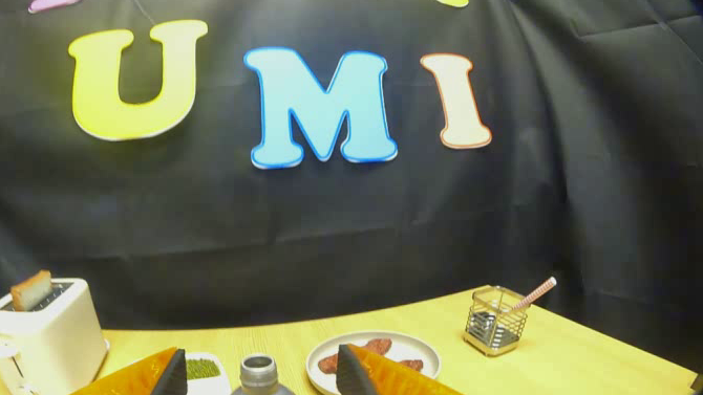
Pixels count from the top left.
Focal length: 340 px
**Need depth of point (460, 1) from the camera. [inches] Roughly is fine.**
That's 33 in.

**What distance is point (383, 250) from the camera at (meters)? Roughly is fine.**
I'd estimate 0.73 m.

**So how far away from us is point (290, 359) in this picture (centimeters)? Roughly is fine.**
Roughly 45 cm from the viewpoint.

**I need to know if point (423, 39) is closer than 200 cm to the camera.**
Yes

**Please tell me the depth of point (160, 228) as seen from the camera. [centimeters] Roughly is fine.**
That's 56 cm.

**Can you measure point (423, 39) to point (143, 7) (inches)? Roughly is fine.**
~26 in

